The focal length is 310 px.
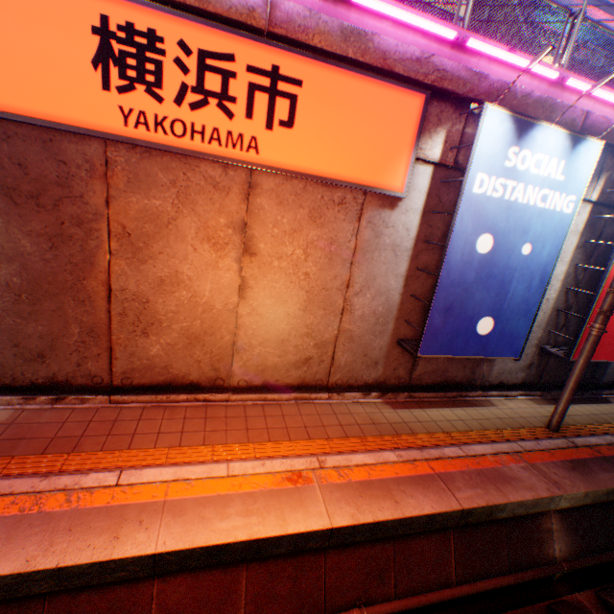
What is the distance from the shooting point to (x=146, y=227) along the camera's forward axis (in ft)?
15.6

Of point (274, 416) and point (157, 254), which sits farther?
point (274, 416)

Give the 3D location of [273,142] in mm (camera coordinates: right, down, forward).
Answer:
(-505, -2508, 4680)

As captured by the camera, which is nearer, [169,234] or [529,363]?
[169,234]

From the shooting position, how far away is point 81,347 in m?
5.05

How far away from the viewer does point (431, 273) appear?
18.9ft

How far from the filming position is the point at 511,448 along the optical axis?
5848mm

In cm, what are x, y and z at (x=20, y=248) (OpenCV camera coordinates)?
(-412, -83, 441)

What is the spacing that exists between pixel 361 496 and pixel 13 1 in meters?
7.48

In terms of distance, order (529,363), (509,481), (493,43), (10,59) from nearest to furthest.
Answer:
(10,59) < (509,481) < (493,43) < (529,363)

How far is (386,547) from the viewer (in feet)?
13.8

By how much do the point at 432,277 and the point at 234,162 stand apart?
4.35 m

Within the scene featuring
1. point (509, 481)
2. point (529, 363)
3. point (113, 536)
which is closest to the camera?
point (113, 536)

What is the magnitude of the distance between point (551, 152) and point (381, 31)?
11.6 feet

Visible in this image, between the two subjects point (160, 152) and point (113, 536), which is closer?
point (113, 536)

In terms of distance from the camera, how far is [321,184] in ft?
17.1

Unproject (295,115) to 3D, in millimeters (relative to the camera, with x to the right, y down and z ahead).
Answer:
(-181, -2893, 4641)

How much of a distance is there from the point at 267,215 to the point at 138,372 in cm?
355

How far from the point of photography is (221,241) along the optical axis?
5078 mm

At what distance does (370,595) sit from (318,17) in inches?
310

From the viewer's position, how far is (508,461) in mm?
5484

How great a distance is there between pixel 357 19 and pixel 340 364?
5.95 metres

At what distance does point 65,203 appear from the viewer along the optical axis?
4395 mm
